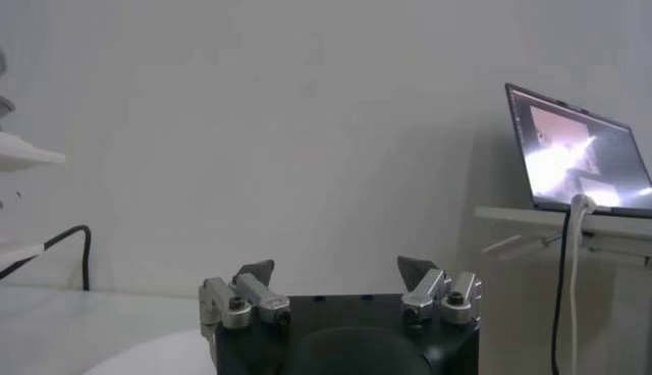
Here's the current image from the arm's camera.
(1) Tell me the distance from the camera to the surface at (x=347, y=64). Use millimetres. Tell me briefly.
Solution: 595 mm or so.
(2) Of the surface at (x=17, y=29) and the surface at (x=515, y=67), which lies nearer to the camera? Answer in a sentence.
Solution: That's the surface at (x=17, y=29).
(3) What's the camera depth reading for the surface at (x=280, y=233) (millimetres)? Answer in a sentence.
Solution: The depth is 575 mm.
